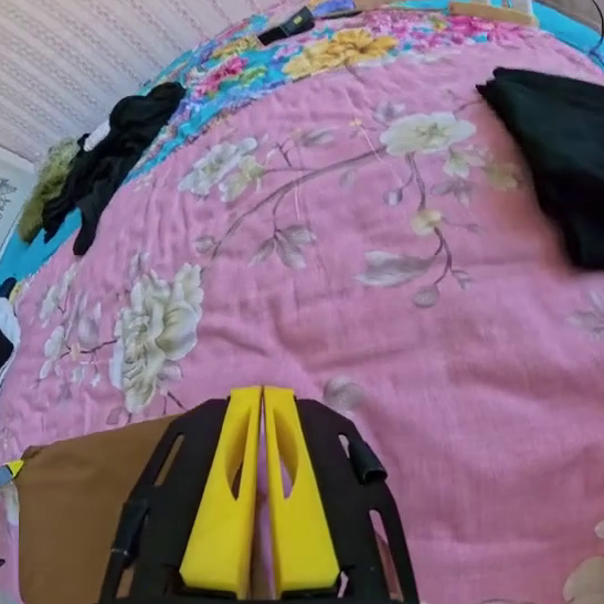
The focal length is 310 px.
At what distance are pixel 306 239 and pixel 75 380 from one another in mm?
336

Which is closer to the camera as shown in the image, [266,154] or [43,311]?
[266,154]

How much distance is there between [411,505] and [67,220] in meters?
0.87

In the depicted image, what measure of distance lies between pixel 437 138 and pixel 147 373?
0.34 meters

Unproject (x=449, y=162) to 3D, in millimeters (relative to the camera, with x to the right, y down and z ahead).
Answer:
(122, -120, 239)

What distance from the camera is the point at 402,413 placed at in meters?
0.16

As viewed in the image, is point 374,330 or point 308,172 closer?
point 374,330

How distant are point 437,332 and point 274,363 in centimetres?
11.2

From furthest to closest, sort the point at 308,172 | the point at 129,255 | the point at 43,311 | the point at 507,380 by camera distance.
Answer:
the point at 43,311, the point at 129,255, the point at 308,172, the point at 507,380

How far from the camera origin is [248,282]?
10.25 inches

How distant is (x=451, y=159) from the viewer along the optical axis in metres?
0.24

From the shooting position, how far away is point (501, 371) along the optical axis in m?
0.15

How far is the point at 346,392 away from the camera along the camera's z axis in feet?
0.60

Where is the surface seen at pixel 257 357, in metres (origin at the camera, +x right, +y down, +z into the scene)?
(-0.033, 0.040, 0.225)

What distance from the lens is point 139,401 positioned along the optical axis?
255 mm

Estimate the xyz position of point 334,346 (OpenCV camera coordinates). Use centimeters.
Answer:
(2.1, 2.8, 20.3)

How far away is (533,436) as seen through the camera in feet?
0.42

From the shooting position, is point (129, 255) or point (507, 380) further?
point (129, 255)

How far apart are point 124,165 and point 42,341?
384 millimetres

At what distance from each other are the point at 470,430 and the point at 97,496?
0.30m

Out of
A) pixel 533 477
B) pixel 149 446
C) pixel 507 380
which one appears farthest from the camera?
pixel 149 446

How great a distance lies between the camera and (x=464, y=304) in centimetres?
18.1

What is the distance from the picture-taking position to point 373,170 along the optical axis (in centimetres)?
26.2
